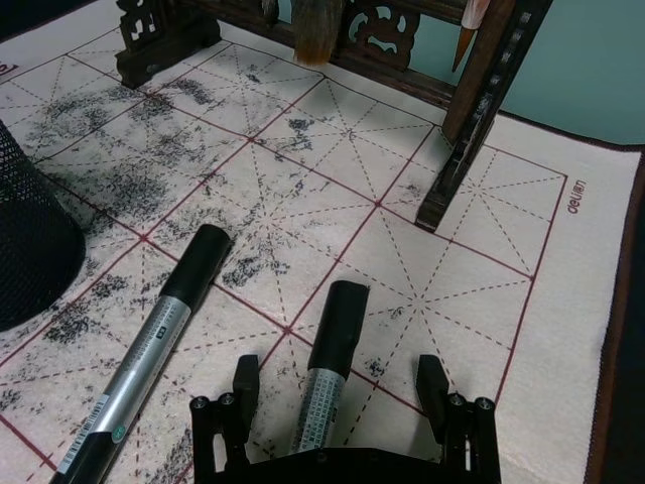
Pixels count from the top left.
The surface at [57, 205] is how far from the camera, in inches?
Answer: The distance from the camera to the surface at [57, 205] is 7.8 inches.
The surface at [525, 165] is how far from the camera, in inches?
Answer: The distance from the camera to the surface at [525, 165] is 10.8 inches.
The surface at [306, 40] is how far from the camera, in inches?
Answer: The distance from the camera to the surface at [306, 40] is 8.6 inches.
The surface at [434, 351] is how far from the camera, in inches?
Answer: The distance from the camera to the surface at [434, 351] is 7.5 inches.
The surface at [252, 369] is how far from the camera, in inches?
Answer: The distance from the camera to the surface at [252, 369] is 5.9 inches.
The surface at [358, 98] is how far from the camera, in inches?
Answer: The distance from the camera to the surface at [358, 98] is 12.2 inches.
